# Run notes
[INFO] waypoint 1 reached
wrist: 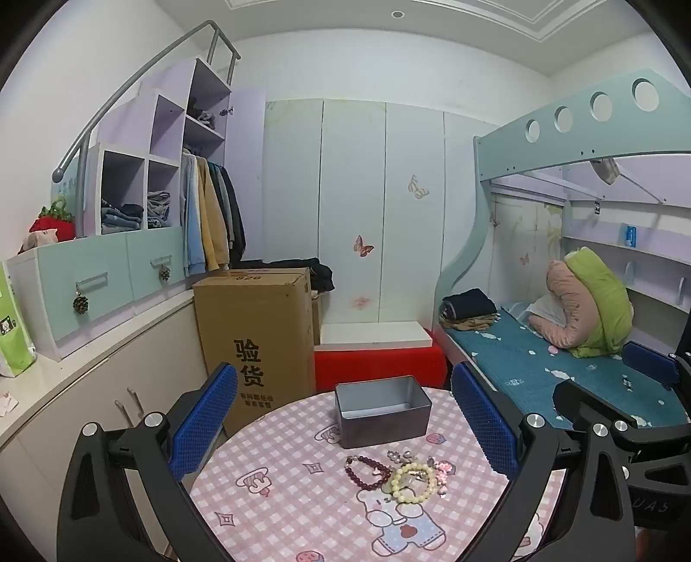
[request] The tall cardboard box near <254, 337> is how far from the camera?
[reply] 0.99 meters.
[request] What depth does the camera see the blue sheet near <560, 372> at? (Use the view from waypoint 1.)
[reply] 0.93 meters.
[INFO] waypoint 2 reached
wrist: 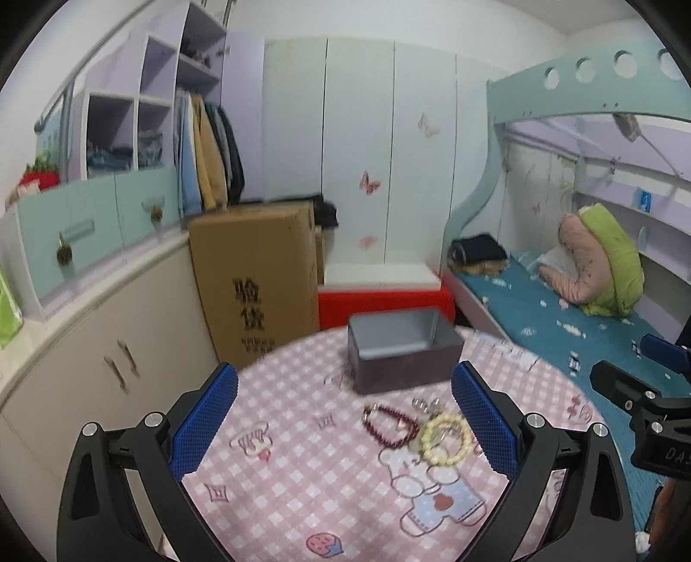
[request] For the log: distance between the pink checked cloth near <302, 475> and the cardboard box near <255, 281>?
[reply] 0.80 meters.
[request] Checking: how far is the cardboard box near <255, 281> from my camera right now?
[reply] 0.94 meters.
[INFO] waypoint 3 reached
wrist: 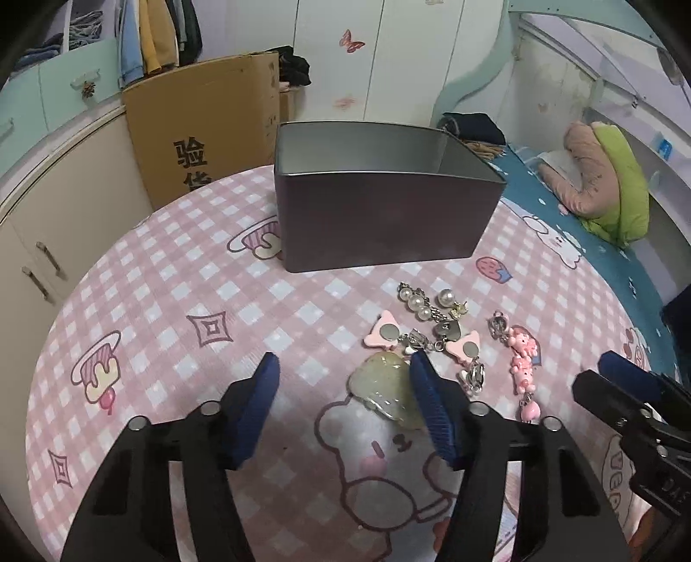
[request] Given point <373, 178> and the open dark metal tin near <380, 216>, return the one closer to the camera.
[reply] Point <373, 178>.
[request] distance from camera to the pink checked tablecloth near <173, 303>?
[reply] 0.14 meters.
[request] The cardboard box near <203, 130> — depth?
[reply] 0.58 meters.
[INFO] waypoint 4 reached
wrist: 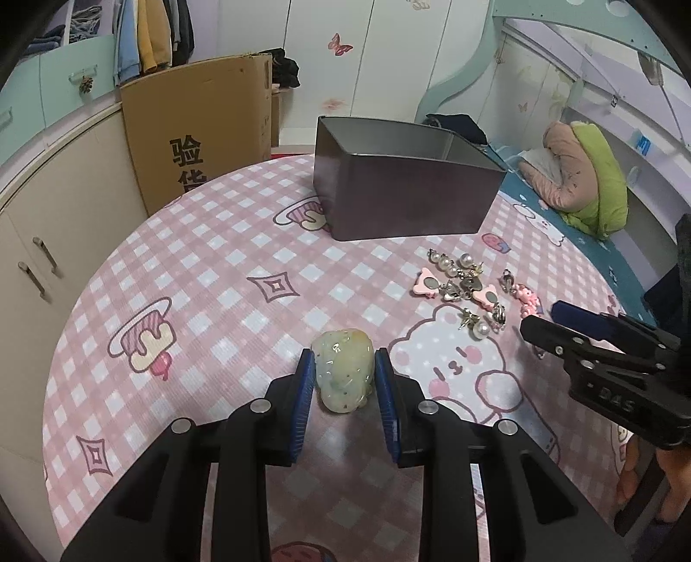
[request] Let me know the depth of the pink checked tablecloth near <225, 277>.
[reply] 0.16 meters.
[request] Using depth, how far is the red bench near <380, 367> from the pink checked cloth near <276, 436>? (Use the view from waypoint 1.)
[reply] 1.12 meters.
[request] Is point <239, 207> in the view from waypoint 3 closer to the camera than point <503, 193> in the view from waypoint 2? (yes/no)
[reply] Yes.
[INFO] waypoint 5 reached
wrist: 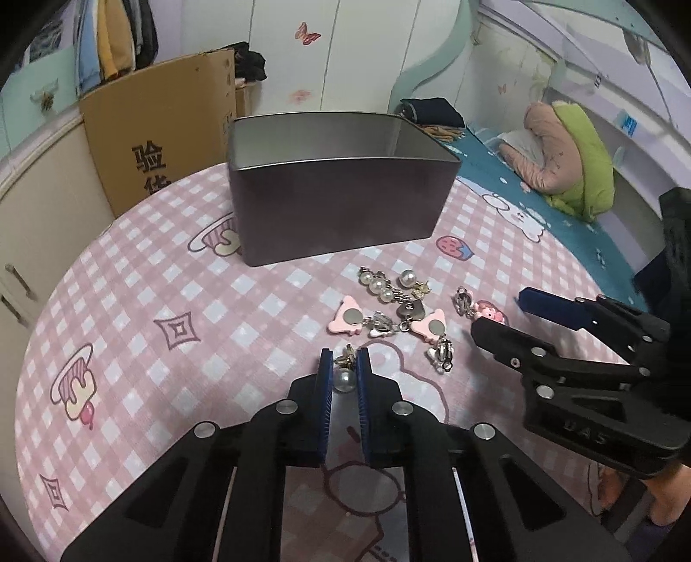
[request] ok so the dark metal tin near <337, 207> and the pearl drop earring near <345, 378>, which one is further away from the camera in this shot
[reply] The dark metal tin.
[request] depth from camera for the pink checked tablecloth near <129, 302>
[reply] 0.13 meters.
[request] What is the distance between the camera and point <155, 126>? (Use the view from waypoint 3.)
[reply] 0.53 meters.
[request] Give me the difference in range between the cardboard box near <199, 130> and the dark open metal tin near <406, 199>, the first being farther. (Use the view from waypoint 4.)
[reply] 0.41 meters.
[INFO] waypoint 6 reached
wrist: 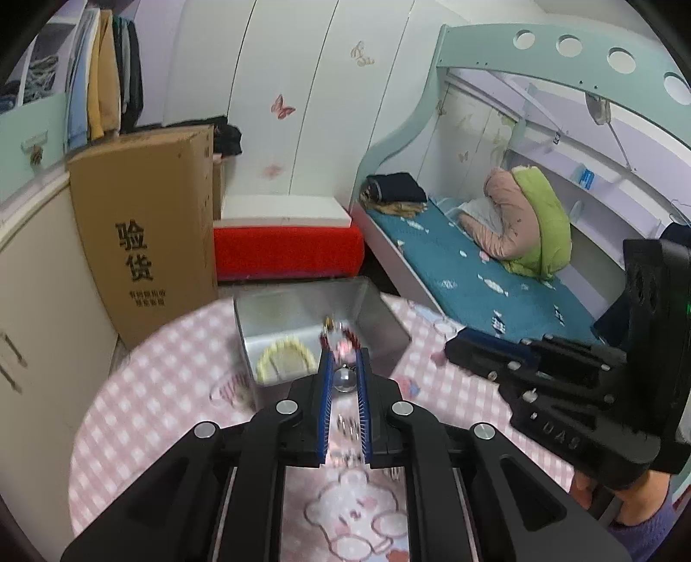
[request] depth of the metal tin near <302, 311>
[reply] 0.28 meters.
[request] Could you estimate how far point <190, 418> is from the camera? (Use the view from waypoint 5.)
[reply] 0.10 meters.
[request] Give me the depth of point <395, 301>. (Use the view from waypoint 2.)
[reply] 1.41 meters.
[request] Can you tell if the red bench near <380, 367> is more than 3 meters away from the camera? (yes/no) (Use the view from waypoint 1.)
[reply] No.
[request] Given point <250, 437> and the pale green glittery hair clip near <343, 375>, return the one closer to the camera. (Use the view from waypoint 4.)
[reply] Point <250, 437>.
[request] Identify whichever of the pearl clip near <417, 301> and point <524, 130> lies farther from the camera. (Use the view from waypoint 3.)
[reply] Point <524, 130>.
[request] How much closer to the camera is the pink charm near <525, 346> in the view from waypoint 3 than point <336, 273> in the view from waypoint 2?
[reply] 1.41 meters.
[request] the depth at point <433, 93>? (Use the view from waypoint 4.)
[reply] 1.16 meters.
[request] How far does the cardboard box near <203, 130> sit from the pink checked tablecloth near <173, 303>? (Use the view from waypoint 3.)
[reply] 0.70 meters.
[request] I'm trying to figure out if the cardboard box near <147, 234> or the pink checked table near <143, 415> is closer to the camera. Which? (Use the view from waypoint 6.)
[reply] The pink checked table.
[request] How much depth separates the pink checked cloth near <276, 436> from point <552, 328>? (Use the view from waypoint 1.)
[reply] 0.83 meters.
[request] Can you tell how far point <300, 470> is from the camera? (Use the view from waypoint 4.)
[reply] 0.10 meters.
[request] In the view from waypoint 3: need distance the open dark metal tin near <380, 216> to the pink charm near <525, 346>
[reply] 0.12 meters.
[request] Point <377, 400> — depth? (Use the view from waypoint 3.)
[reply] 0.12 meters.
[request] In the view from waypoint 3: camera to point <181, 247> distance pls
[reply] 0.18 meters.
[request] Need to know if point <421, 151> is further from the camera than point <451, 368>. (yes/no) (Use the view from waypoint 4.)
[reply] Yes.
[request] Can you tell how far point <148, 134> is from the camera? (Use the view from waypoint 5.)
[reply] 0.50 meters.
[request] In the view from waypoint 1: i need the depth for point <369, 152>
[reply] 1.52 meters.
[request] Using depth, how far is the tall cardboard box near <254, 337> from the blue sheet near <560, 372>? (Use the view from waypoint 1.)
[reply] 1.41 meters.
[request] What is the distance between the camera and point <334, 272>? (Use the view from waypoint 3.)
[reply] 0.17 meters.
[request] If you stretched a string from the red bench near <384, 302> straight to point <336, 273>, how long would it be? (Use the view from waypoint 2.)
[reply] 0.34 meters.
